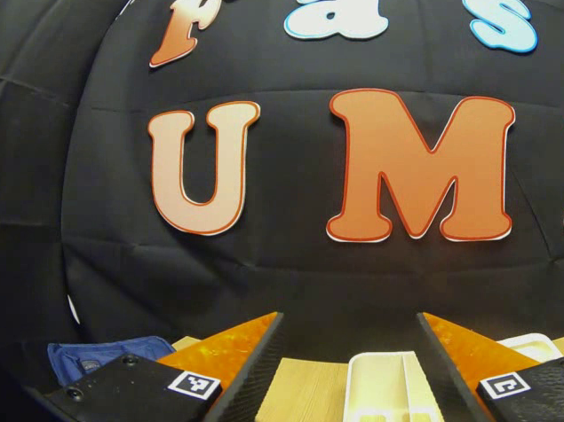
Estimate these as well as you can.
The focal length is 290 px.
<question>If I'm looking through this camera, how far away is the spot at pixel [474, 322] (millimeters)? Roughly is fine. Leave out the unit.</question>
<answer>494</answer>
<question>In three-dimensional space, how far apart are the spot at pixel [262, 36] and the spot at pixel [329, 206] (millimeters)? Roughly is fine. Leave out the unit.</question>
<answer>454</answer>
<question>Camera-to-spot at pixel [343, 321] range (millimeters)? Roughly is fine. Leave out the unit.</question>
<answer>582</answer>
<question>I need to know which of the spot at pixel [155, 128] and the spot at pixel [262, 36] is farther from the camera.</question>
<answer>spot at pixel [155, 128]</answer>
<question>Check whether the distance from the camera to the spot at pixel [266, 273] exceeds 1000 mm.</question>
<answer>no</answer>
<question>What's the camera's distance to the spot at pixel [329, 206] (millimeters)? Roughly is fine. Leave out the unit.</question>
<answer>533</answer>
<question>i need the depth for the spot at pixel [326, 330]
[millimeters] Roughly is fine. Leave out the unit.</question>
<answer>602</answer>
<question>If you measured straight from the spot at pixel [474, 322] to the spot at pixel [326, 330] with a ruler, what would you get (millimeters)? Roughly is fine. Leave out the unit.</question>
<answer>346</answer>
